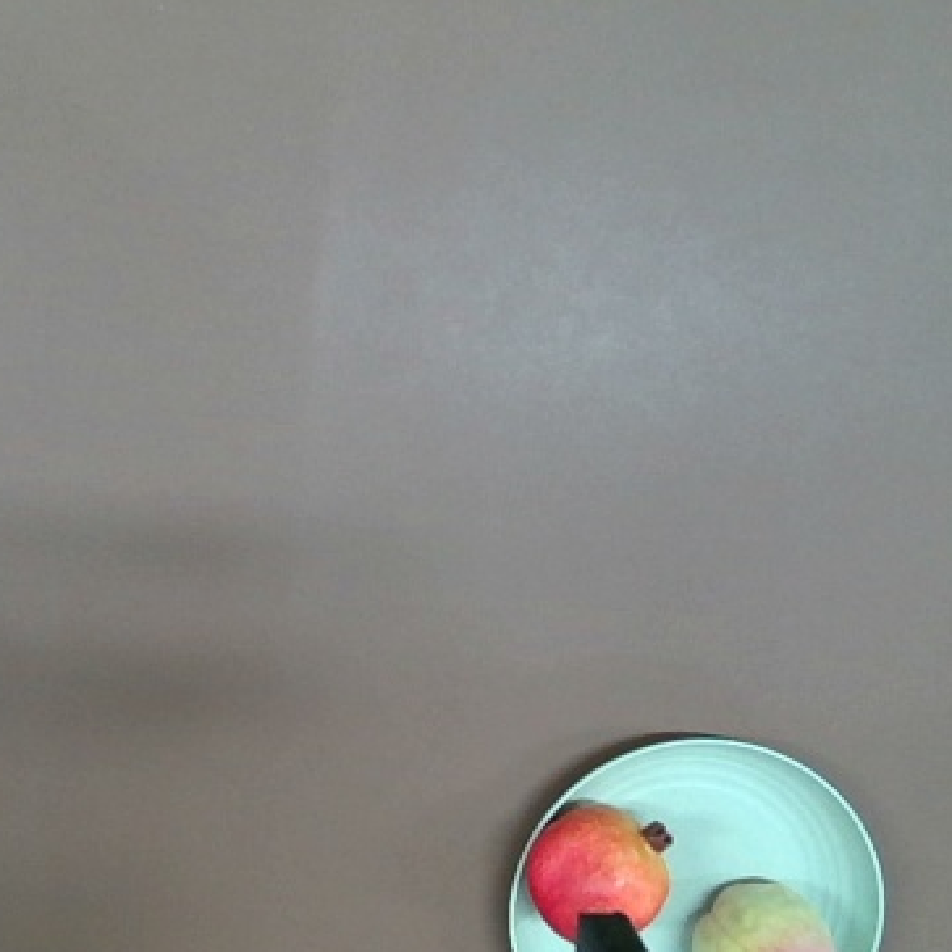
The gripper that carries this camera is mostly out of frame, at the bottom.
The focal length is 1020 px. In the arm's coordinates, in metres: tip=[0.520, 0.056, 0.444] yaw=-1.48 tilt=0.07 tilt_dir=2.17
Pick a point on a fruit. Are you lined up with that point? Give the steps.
Fruit: at (591, 861)
Spot straight below the gripper: (364, 550)
Offset right in the image ~ 0.129 m
Offset up in the image ~ -0.168 m
Image right, in the arm's axes = (cos(yaw), sin(yaw)) = (cos(-1.48), sin(-1.48)) = (0.091, -0.996)
Image up, in the arm's axes = (-sin(yaw), cos(yaw)) = (0.996, 0.091)
Move = offset right * image right + offset up * image up = 0.129 * (0.091, -0.996) + (-0.168) * (0.996, 0.091) = (-0.156, -0.144) m
Goal = tip + move = (0.520, 0.056) + (-0.156, -0.144) = (0.364, -0.088) m
Length of the move = sqrt((-0.156)**2 + (-0.144)**2) = 0.212 m
Lined up (within 0.02 m)? 0.212 >= 0.02, so no
